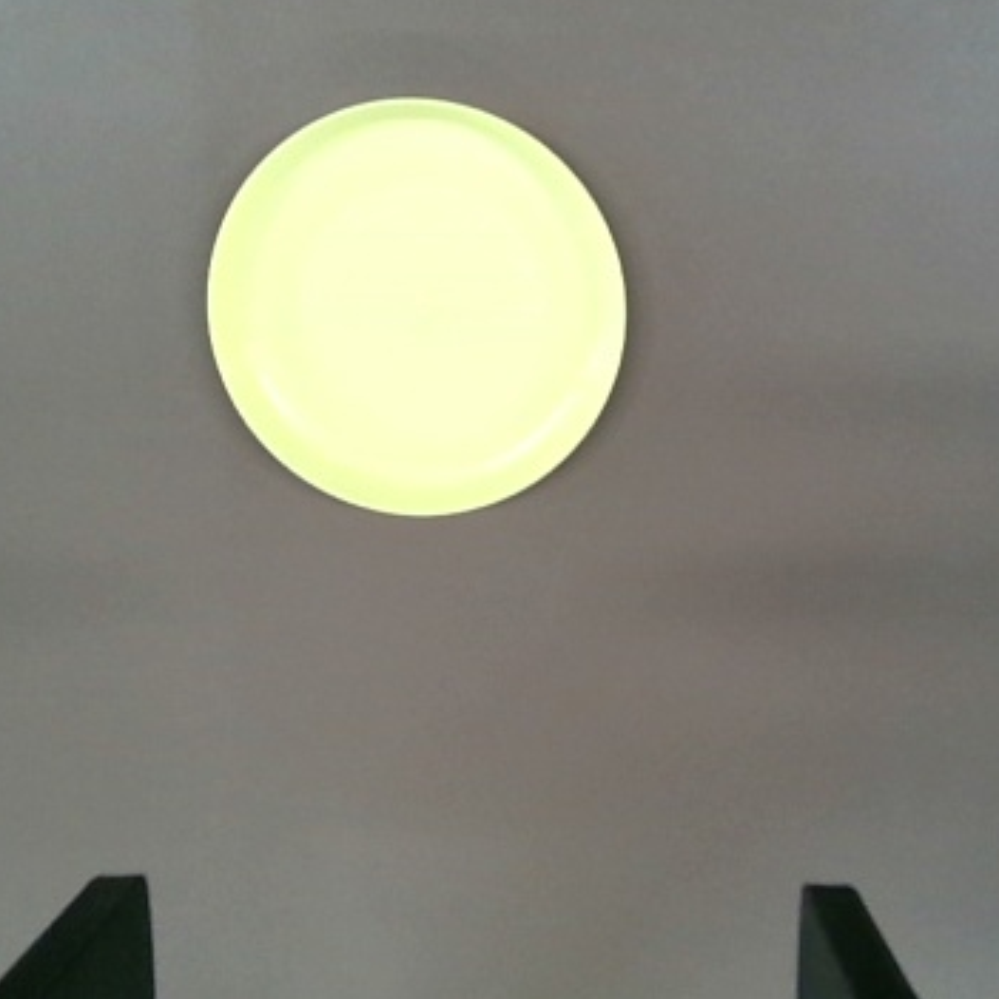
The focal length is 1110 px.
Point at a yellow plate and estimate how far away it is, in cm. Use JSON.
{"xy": [416, 271], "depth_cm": 49.8}
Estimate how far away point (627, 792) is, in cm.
59.2
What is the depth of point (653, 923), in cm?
62.0
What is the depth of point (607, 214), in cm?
49.7
